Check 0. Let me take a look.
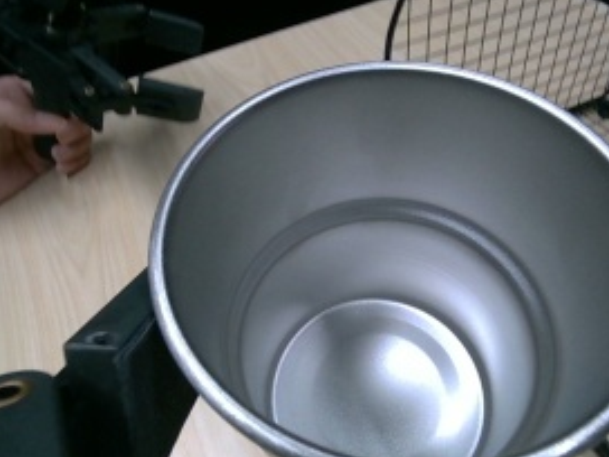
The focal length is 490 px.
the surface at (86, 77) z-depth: 12 inches
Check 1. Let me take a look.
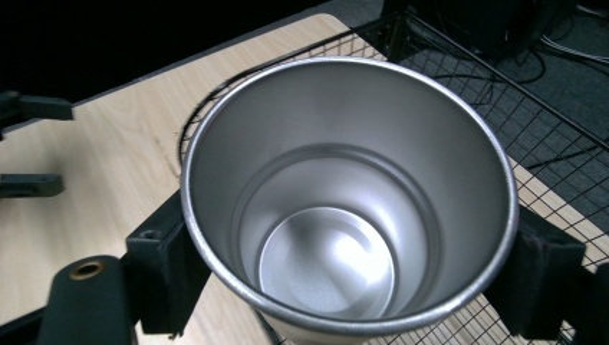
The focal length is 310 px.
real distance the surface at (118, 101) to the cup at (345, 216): 16 inches
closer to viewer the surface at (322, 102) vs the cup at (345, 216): the surface at (322, 102)
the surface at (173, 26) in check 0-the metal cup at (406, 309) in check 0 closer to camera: the metal cup at (406, 309) in check 0
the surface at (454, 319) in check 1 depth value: 11 inches
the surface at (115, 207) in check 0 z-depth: 14 inches
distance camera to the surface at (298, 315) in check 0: 5 inches
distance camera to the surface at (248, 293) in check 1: 2 inches
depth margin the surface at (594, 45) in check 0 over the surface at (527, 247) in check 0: 13 inches
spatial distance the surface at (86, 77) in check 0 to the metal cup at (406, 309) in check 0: 10 inches
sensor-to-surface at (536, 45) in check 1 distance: 61 inches
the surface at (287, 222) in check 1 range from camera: 5 inches
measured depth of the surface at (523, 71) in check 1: 57 inches
